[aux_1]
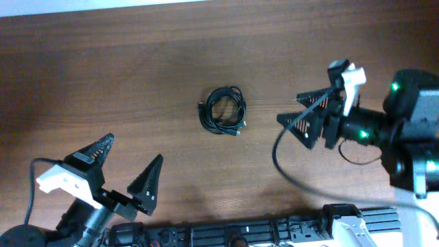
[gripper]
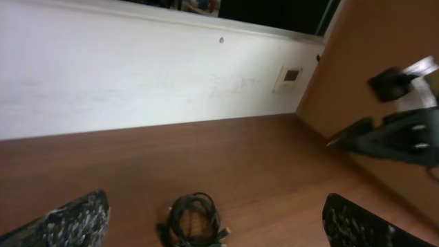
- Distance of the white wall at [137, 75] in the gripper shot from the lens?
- Approx. 68.9 cm.
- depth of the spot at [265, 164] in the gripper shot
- Approx. 80.4 cm.
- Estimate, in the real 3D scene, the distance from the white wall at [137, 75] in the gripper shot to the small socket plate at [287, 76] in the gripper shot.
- Approx. 66.0 cm.
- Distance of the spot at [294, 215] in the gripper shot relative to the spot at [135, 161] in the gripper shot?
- Approx. 49.0 cm.
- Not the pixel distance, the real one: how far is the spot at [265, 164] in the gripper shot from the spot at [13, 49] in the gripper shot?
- Approx. 76.7 cm.
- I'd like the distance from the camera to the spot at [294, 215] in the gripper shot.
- Approx. 64.3 cm.
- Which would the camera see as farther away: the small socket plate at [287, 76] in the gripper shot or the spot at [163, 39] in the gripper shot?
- The small socket plate at [287, 76] in the gripper shot.
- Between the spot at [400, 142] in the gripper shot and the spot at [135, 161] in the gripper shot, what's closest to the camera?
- The spot at [400, 142] in the gripper shot.
